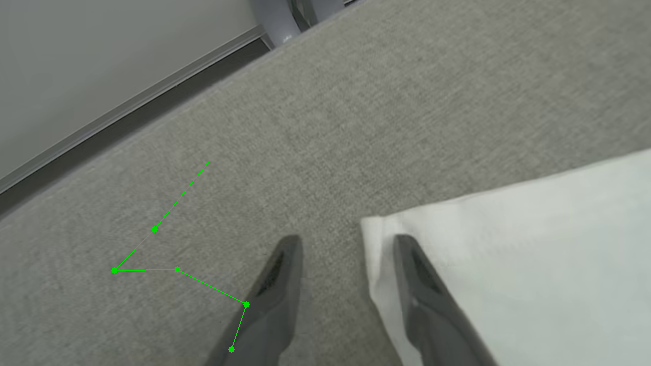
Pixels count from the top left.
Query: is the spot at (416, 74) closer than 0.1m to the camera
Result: No.
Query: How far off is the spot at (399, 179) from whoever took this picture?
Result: It's about 0.115m away.
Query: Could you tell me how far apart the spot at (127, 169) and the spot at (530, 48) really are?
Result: Roughly 0.155m in a straight line.
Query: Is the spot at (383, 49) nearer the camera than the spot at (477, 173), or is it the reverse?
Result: The spot at (477, 173) is closest.
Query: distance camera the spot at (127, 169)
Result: Estimated at 0.127m.
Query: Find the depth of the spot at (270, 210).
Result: 0.115m from the camera.
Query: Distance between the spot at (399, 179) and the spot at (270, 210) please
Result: Around 0.044m, point to point.
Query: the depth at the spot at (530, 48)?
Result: The spot at (530, 48) sits about 0.130m away.
